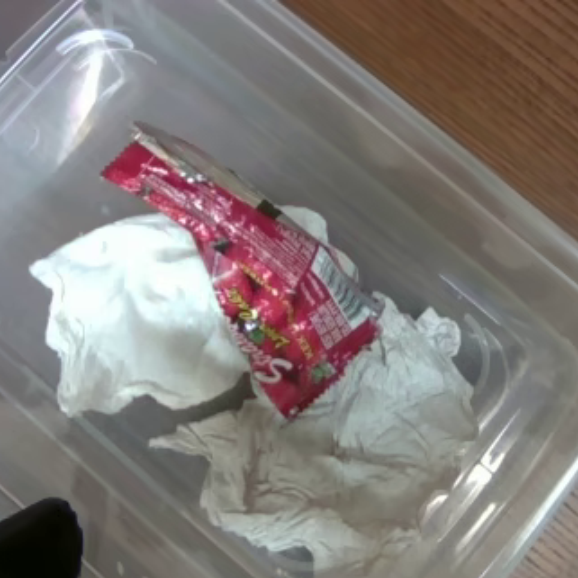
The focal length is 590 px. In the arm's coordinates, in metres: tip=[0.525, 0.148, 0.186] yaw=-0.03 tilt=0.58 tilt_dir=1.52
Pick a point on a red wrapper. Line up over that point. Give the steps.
Red wrapper: pixel (299, 312)
Spot straight below the gripper: (351, 448)
Offset right in the picture ≈ -0.023 m
Offset up in the picture ≈ 0.057 m
Picture right, in the arm's axes = (cos(yaw), sin(yaw)) = (cos(-0.03), sin(-0.03)) = (1.000, -0.030)
Picture up, in the arm's axes = (-sin(yaw), cos(yaw)) = (0.030, 1.000)
Move = offset right · picture right + offset up · picture up = -0.023 · (1.000, -0.030) + 0.057 · (0.030, 1.000) = (-0.021, 0.058) m
Target = tip + move = (0.525, 0.148) + (-0.021, 0.058) = (0.504, 0.206) m
Length of the move = √((-0.021)² + 0.058²) = 0.062 m
Lined up before moving (within 0.02 m)? 0.062 ≥ 0.02, so no
